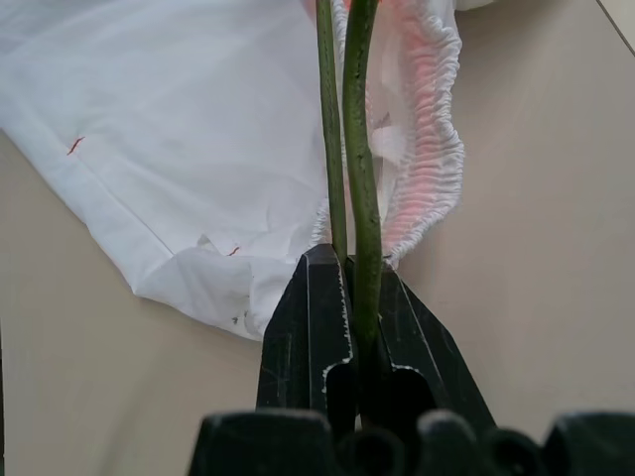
The point at 87,180 is how far from the camera in centimeters?
Answer:
20.6 cm.
If I drew a straight line from the point at 177,19 to the point at 381,297, how long would it be in centimeters?
Answer:
25.7 cm.
The point at 27,133 and the point at 381,297: which is further from the camera?
Answer:
The point at 27,133.
Tell me whether the point at 177,19 is closer to the camera than the point at 156,218. Return a boolean.
Answer:
False
Tell me how far into the scene the point at 36,122 sits, measured from the camera. Measure in centimeters.
Answer:
21.1 cm.
